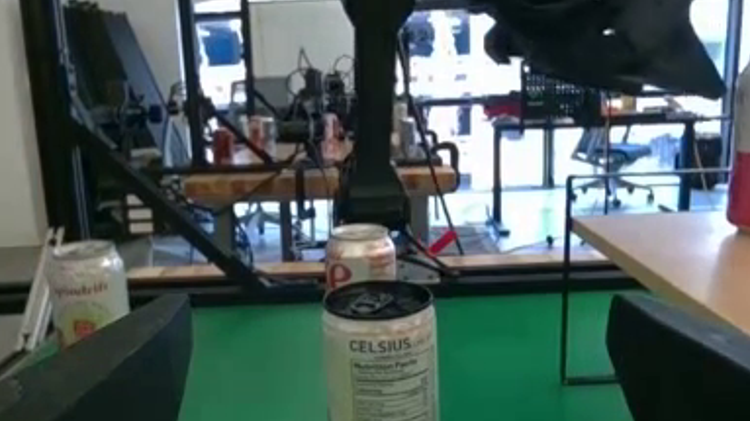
How far do the arm's fingertips sit from the tall white can @ (x=378, y=312) in centimeters? Number only.
=> 16.9
